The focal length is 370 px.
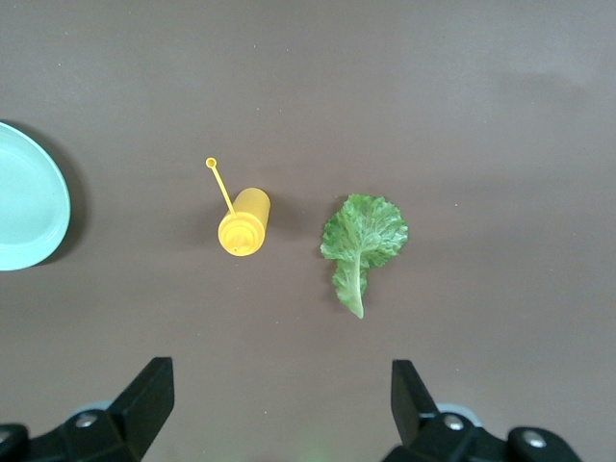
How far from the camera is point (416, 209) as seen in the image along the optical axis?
529mm

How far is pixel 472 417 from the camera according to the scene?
643 mm

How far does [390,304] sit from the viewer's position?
57.1 centimetres

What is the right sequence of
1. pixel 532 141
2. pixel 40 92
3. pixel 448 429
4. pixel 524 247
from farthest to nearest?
pixel 524 247 > pixel 532 141 > pixel 40 92 > pixel 448 429

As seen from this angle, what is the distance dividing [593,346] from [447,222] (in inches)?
13.73

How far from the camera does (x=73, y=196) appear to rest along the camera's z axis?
49.6 centimetres

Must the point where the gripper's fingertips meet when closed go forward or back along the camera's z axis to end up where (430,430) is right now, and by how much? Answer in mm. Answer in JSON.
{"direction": "back", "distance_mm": 62}

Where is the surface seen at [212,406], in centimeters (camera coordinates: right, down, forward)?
(-16.1, 28.6, 60.7)

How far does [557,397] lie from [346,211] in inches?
20.28

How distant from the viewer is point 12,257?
19.67 inches

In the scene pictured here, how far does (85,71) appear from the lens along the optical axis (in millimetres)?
453

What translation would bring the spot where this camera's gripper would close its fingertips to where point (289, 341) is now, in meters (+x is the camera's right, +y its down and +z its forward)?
(-0.022, 0.109, 0.415)

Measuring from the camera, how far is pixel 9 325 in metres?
0.55

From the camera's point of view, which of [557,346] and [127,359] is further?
[557,346]

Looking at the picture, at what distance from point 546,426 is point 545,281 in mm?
290

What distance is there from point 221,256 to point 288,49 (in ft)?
0.95

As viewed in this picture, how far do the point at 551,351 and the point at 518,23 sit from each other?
50.3cm

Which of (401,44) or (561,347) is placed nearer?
(401,44)

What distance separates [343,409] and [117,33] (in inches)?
25.01

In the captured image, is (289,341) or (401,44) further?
(289,341)

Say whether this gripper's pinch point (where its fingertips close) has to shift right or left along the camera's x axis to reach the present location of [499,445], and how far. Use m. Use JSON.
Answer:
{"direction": "right", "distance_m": 0.062}

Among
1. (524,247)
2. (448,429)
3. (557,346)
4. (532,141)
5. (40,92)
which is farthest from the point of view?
(557,346)

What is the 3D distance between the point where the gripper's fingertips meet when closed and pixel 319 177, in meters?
0.37

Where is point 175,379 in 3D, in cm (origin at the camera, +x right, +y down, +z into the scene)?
(-21.4, 23.4, 58.8)

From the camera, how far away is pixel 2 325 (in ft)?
1.79

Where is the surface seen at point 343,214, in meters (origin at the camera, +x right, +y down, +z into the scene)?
(0.044, -0.025, 0.503)

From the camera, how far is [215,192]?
505 mm
